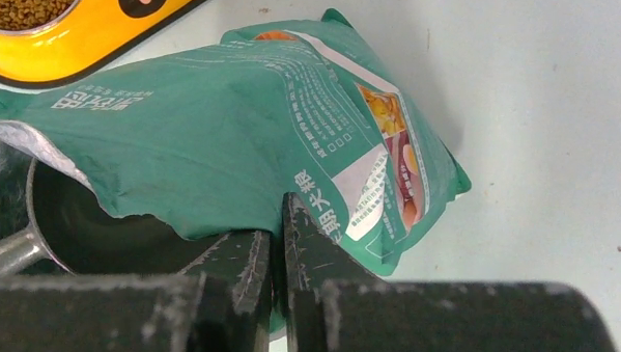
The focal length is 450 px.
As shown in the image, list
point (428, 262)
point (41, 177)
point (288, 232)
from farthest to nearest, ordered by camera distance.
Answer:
point (428, 262)
point (41, 177)
point (288, 232)

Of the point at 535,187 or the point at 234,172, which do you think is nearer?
the point at 234,172

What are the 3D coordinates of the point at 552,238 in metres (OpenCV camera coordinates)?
(0.244, 0.062, 0.471)

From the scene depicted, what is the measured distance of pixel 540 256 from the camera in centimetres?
46.8

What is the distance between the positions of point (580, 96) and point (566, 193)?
0.107 m

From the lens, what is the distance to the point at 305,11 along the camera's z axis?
1.551 feet

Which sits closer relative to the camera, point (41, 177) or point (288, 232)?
point (288, 232)

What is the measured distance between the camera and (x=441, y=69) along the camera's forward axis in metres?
0.479

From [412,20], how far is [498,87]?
116 mm

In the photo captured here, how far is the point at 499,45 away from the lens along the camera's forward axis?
1.600 feet

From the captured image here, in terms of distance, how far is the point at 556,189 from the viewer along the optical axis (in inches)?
18.75

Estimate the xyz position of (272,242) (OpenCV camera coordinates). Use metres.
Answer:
(-0.009, 0.015, 0.102)

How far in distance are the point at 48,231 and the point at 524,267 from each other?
1.448 feet

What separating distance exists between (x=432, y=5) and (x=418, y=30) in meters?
0.034

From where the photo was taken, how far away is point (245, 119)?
155 mm

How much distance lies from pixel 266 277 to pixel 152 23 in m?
0.438

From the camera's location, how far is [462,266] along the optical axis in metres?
0.460

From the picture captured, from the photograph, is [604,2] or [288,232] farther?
[604,2]

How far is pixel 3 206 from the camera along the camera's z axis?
0.164 metres

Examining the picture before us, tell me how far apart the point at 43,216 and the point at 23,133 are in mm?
42

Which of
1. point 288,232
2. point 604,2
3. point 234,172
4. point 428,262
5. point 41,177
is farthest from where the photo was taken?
point 604,2

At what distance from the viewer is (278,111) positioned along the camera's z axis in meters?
0.169

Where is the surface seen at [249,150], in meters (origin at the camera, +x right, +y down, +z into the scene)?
(-0.020, -0.009, 0.146)
